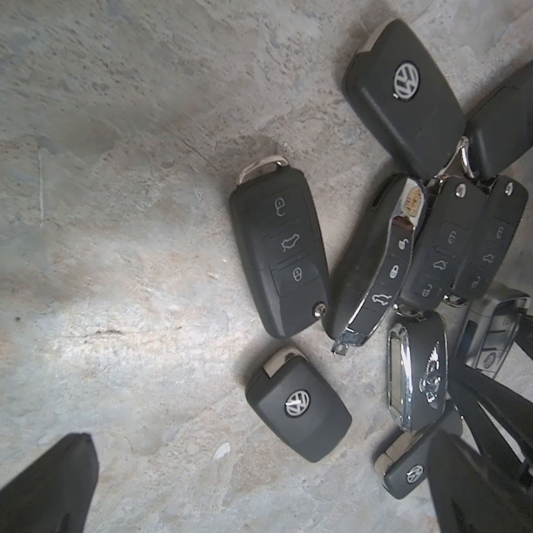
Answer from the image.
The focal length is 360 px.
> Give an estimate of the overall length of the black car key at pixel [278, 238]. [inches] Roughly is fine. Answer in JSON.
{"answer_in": 3}
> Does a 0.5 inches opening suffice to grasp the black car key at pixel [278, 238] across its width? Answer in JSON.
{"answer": false}
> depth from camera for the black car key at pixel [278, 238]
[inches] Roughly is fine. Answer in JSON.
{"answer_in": 5}
